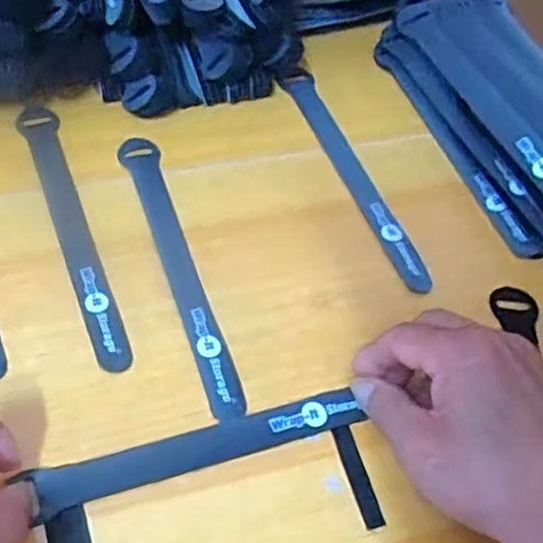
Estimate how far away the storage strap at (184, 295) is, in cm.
41.3
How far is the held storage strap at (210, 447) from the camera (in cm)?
35.3
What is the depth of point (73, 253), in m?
0.42
